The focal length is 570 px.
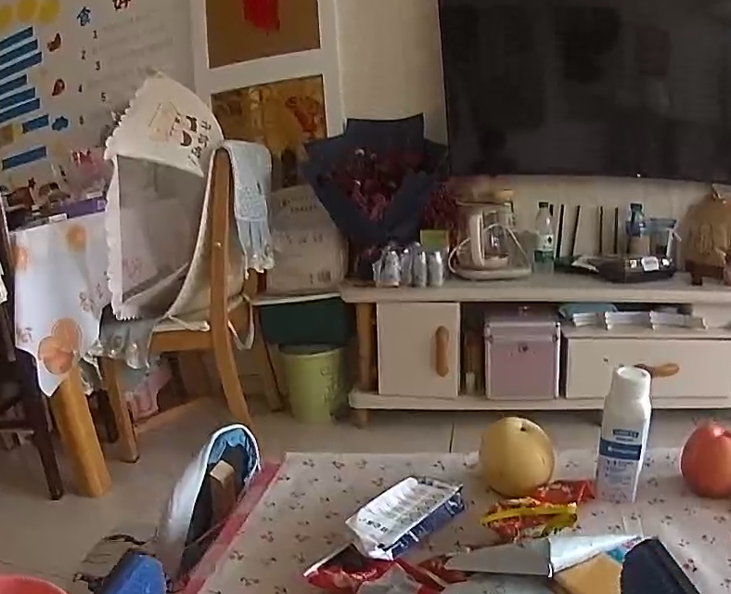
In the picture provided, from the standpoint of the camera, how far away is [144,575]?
3.85 inches

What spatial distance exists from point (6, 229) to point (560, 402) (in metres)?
1.595

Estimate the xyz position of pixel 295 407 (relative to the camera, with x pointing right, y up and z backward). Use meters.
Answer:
(-0.234, -0.364, -1.853)

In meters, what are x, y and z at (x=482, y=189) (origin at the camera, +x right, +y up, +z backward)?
(0.372, 0.352, -1.792)

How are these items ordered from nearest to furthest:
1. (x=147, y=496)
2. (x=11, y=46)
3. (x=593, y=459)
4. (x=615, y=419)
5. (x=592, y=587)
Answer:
1. (x=592, y=587)
2. (x=615, y=419)
3. (x=593, y=459)
4. (x=147, y=496)
5. (x=11, y=46)

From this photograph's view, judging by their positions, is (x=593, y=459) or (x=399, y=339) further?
(x=399, y=339)

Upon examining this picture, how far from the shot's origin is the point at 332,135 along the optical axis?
186.7 cm

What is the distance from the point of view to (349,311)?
1.744 m

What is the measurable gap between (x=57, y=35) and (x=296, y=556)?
244.3 centimetres

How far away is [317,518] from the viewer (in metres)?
0.546

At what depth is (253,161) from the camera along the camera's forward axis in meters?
1.582

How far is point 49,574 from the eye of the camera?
1120mm

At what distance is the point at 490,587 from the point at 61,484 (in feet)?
4.979

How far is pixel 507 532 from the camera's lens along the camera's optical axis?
44.8 centimetres

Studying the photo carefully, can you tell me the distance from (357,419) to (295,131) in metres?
0.992

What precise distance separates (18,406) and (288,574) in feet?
5.270

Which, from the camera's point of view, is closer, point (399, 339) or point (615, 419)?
point (615, 419)

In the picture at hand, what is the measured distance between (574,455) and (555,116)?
1.353m

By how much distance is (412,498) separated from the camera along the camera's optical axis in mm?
515

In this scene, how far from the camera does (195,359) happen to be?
210.7 centimetres

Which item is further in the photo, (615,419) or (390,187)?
(390,187)

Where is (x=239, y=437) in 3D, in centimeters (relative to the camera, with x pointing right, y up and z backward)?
(-17.5, -19.0, -75.6)

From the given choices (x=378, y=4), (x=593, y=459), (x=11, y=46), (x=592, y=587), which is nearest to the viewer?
(x=592, y=587)
